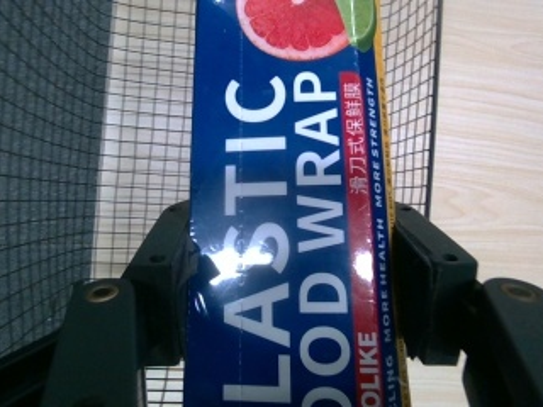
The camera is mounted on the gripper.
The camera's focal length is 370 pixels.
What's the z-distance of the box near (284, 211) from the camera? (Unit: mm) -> 85 mm.
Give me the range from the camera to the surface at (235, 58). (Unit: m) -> 0.091 m.
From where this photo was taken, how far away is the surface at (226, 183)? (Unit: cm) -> 8.6 cm.
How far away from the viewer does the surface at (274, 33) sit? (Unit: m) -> 0.092 m.
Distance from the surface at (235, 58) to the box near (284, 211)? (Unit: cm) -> 4.0 cm.
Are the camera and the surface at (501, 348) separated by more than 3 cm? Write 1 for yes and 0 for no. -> 1
